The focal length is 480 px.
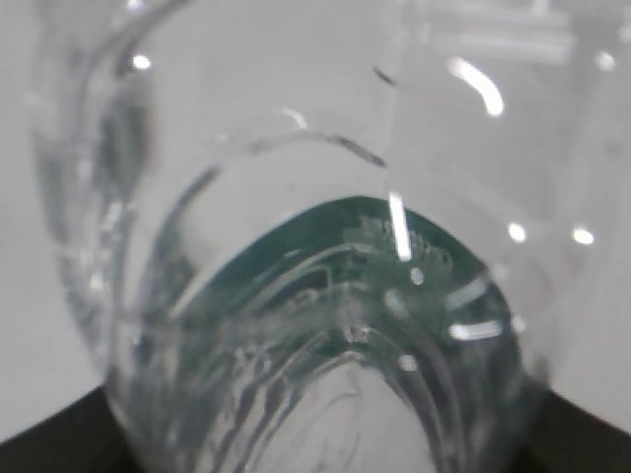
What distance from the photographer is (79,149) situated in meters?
0.323

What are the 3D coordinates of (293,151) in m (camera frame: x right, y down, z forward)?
(-0.016, -0.044, 0.313)

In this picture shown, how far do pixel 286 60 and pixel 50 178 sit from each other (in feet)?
0.582

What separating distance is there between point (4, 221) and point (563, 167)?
14.97 inches

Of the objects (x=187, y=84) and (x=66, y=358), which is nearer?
(x=187, y=84)

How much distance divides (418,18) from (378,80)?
0.054 m

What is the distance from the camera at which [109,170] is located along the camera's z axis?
1.046ft

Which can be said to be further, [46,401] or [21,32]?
[46,401]

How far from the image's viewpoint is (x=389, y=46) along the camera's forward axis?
33.4 centimetres

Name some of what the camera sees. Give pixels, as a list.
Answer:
- Yibao mineral water [325, 326]

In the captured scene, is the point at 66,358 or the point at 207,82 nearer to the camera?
the point at 207,82

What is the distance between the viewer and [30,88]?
0.306 meters

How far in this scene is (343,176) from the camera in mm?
308

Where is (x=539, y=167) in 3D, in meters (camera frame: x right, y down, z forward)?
(0.155, -0.036, 0.340)

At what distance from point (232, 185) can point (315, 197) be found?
0.172 feet

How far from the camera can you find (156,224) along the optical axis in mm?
301

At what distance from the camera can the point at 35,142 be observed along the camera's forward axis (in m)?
0.319

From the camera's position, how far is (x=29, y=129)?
1.033 feet
